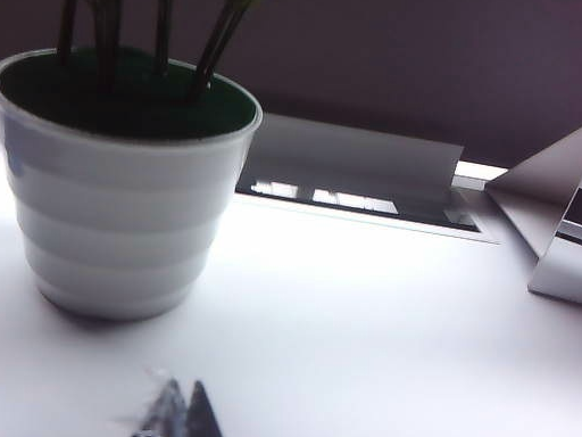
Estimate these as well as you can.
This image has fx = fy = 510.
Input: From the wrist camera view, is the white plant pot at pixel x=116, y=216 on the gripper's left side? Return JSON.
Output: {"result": true}
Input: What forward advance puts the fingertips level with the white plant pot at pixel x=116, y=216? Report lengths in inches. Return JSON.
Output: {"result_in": 6.9}
